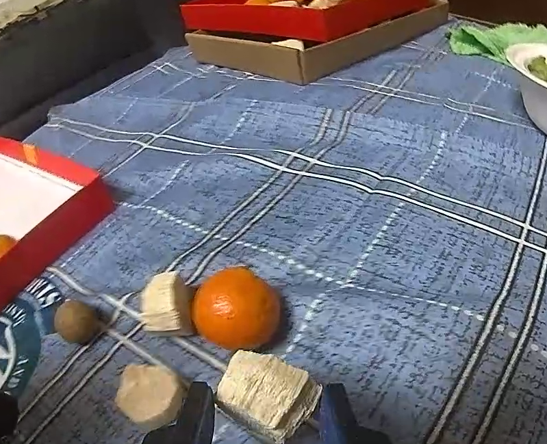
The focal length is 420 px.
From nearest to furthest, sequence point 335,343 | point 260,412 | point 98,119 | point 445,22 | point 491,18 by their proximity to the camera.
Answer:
point 260,412
point 335,343
point 98,119
point 445,22
point 491,18

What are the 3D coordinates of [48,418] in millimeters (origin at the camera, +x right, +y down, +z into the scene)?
(-104, 86, 157)

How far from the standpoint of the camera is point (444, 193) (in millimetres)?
232

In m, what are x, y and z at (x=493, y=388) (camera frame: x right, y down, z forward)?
(0.086, 0.061, 0.137)

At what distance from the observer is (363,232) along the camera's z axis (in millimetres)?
216

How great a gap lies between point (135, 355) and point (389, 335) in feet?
0.372

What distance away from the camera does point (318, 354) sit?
16.4cm

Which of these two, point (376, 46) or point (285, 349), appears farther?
point (376, 46)

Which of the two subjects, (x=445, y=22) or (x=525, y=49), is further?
(x=445, y=22)

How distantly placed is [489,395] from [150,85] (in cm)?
46.8

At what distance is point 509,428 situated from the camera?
0.123m

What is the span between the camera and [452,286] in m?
0.179

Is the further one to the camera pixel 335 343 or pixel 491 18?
pixel 491 18

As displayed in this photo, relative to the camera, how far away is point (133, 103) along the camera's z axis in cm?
43.4

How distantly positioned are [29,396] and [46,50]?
1192 millimetres

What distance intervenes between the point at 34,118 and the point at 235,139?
1.008 m

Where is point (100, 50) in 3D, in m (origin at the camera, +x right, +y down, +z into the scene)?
(-0.506, -0.536, 1.119)

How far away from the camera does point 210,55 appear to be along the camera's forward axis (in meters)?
0.485

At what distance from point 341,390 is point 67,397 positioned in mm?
134

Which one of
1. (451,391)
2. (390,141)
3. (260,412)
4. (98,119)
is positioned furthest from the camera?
(98,119)

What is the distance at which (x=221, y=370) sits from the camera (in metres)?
0.166

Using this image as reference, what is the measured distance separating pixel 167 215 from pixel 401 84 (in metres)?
0.246

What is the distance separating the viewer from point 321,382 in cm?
15.5
